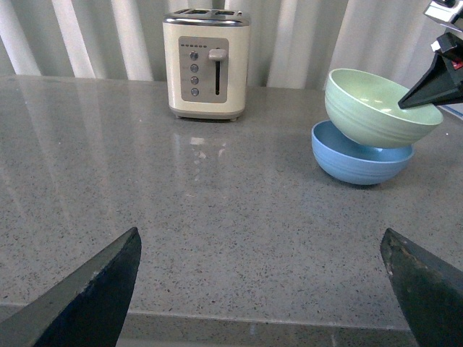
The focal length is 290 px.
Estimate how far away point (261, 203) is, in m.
0.352
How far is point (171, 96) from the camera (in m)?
0.535
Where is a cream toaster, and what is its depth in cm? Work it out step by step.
Pixel: (206, 41)
Opposite edges: (166, 62), (247, 65)
Span in the image = sqrt((247 - 166)^2 + (65 - 62)^2) = 81 px
True span ≈ 14.1 cm
Depth = focal length * true span / span in the image = 290 * 14.1 / 81 = 50.5 cm
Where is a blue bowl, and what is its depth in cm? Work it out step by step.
Pixel: (354, 163)
Opposite edges: (312, 143), (400, 170)
Span in the image = sqrt((400 - 312)^2 + (170 - 143)^2) = 92 px
True span ≈ 11.3 cm
Depth = focal length * true span / span in the image = 290 * 11.3 / 92 = 35.6 cm
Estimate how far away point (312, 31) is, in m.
0.713
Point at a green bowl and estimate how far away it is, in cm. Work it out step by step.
Pixel: (362, 124)
Opposite edges: (326, 95), (431, 130)
Span in the image = sqrt((431 - 326)^2 + (130 - 95)^2) = 111 px
True span ≈ 12.3 cm
Depth = focal length * true span / span in the image = 290 * 12.3 / 111 = 32.1 cm
